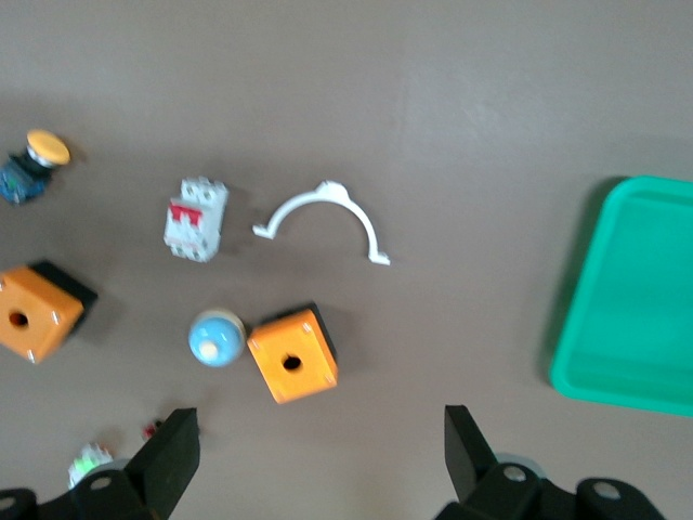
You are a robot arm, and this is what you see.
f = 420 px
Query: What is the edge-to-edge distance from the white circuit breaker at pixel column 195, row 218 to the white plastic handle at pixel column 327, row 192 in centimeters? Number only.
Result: 3.2
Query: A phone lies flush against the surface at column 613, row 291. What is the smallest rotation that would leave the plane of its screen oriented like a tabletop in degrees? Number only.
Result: 0
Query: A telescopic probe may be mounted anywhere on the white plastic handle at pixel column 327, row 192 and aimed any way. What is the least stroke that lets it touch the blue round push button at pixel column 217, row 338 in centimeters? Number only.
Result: 10.3
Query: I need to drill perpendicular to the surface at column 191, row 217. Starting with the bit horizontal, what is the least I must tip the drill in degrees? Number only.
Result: 86
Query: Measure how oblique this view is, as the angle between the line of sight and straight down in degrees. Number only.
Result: 16
